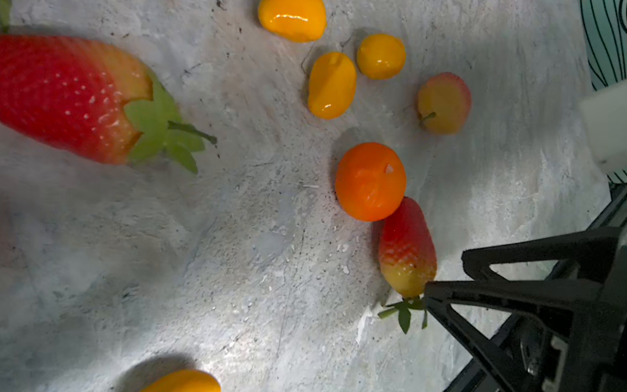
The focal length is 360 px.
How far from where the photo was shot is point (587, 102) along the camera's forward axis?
0.153 metres

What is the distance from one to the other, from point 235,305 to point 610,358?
15.6 cm

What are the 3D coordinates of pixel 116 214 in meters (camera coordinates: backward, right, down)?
(-0.149, -0.082, 0.007)

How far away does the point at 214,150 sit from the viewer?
0.177 m

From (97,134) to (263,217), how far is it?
0.087 metres

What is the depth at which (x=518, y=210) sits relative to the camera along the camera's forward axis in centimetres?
35.6

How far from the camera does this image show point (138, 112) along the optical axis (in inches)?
5.10

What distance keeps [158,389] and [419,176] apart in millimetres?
207

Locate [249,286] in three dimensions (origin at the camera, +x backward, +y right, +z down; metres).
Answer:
(-0.183, -0.033, 0.043)

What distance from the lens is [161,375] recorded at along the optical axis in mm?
155

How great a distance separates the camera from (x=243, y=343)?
17.8 centimetres

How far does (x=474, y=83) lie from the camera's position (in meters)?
0.324

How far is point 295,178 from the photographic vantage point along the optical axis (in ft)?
0.669

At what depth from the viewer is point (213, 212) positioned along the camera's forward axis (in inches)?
6.87

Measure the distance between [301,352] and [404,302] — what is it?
0.243ft

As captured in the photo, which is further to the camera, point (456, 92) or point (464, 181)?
point (464, 181)

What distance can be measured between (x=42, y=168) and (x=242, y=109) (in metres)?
0.089

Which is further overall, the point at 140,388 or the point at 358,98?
the point at 358,98

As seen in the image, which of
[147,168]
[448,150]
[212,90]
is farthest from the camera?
[448,150]

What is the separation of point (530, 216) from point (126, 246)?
1.209ft

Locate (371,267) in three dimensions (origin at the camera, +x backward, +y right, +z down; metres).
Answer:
(-0.234, 0.037, 0.044)

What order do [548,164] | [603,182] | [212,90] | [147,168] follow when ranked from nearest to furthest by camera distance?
[147,168]
[212,90]
[548,164]
[603,182]

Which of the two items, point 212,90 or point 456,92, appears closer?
point 212,90
